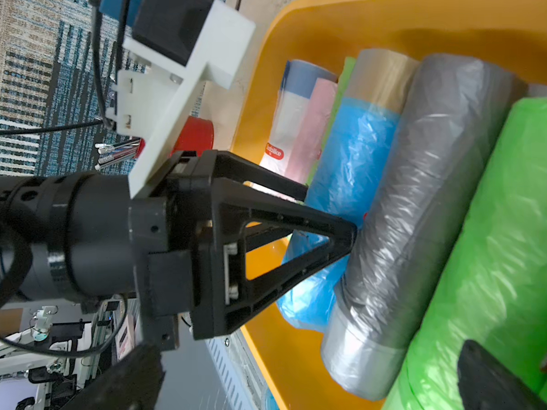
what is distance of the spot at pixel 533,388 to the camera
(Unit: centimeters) ~9.6 centimeters
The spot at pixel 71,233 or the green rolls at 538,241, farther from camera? the spot at pixel 71,233
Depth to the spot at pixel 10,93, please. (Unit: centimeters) ~59.0 centimeters
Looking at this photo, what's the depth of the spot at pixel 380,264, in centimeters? ~13.6 centimeters
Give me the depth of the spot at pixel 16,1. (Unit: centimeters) ~54.2 centimeters
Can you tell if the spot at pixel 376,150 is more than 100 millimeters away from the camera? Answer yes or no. yes
